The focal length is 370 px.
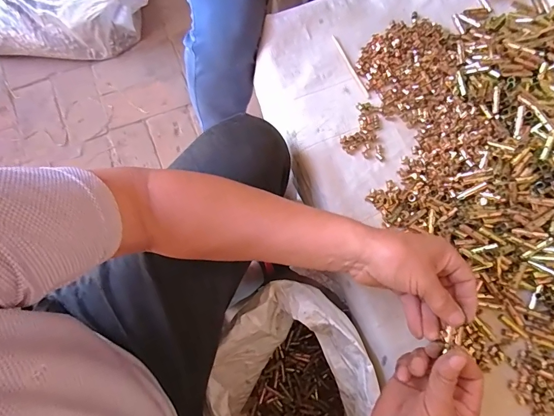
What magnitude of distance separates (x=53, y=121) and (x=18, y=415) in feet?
3.128

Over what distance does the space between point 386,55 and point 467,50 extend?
0.126 m

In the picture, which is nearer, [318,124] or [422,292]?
[422,292]

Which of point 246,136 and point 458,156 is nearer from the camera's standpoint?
point 246,136

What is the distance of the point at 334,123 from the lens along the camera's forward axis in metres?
0.541

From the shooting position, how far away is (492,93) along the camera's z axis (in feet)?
1.731

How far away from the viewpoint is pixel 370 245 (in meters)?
0.361

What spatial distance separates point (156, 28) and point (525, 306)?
43.78 inches

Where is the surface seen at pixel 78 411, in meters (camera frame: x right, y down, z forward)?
(-0.145, 0.149, 0.270)

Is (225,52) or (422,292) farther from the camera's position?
(225,52)

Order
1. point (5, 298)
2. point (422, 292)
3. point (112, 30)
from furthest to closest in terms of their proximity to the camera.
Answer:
1. point (112, 30)
2. point (422, 292)
3. point (5, 298)

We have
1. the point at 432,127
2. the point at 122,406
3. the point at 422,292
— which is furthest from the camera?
the point at 432,127

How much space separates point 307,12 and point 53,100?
75.4cm

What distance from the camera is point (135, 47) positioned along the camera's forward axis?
105.7 centimetres

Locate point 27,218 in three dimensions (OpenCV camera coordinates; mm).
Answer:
(-169, 7, 253)

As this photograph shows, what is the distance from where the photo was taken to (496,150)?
491mm

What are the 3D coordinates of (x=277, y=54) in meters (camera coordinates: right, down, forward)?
(0.001, -0.240, 0.578)

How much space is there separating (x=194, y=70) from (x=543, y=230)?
55.2 centimetres

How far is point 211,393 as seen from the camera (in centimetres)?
50.8

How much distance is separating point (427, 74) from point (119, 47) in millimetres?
860

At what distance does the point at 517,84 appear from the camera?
51.9cm

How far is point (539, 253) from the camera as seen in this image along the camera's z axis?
1.529 feet

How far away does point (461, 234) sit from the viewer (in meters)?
0.482
